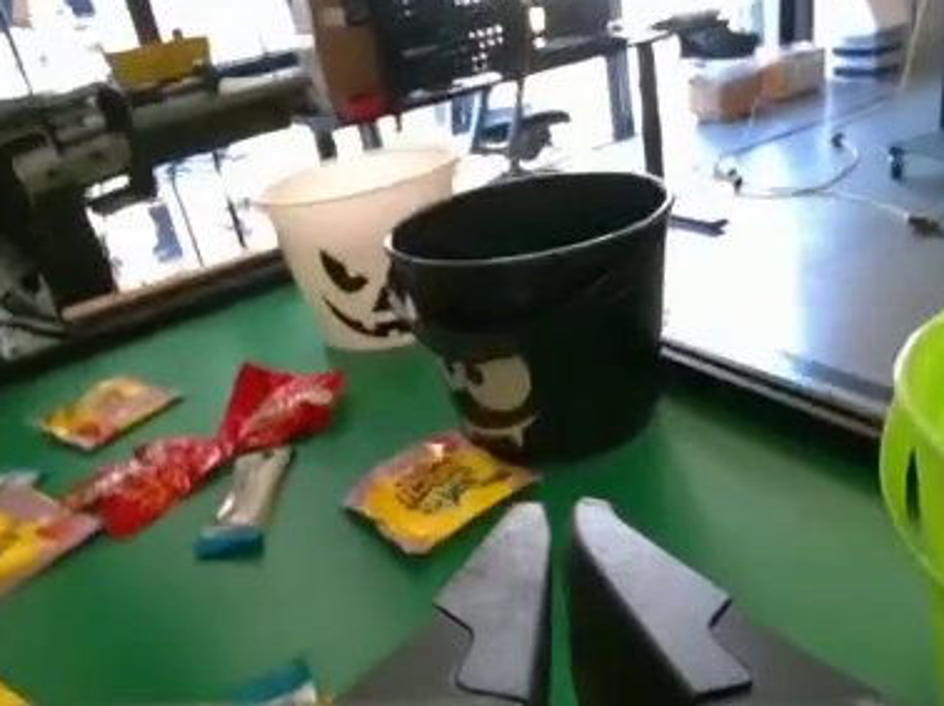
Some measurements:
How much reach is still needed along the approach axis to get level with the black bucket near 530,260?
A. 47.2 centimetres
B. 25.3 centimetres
B
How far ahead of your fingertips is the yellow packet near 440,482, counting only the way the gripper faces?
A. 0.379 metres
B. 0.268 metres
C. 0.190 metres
B
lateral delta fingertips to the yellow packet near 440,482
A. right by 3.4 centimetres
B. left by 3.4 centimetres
B
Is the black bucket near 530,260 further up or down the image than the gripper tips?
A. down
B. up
B
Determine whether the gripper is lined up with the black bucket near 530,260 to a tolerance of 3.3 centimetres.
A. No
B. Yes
B
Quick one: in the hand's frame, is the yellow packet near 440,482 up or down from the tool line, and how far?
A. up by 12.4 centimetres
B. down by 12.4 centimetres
B
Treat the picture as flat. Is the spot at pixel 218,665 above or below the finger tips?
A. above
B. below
B
